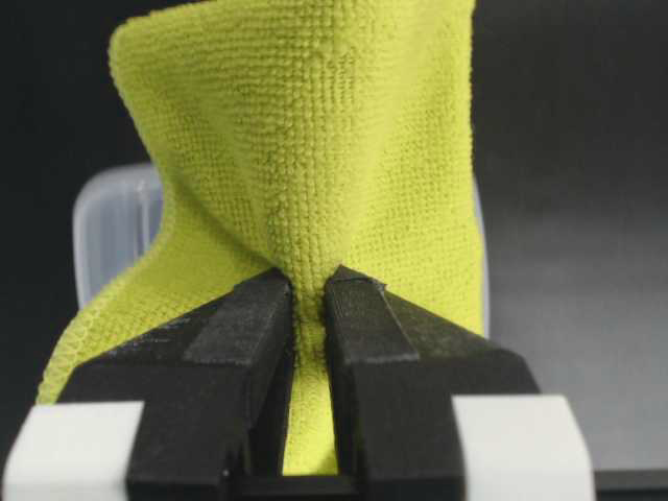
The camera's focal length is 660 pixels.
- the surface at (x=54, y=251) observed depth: 38 centimetres
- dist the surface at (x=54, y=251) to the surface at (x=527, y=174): 27 centimetres
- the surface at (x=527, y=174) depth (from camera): 37 centimetres
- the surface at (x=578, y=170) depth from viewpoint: 37 centimetres
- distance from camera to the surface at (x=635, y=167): 36 centimetres
